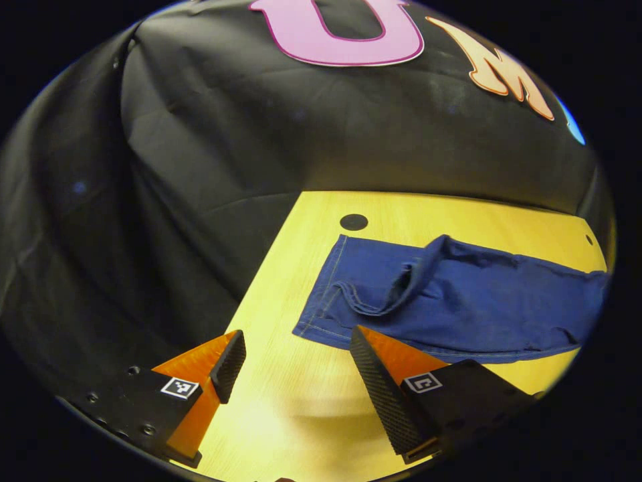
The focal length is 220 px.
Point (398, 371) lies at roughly 3.1 inches from the camera.
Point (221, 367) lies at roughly 3.1 inches from the camera.
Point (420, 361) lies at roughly 3.3 inches from the camera.
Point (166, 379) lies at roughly 2.1 inches from the camera.
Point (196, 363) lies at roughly 2.9 inches from the camera.
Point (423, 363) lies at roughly 3.2 inches from the camera.
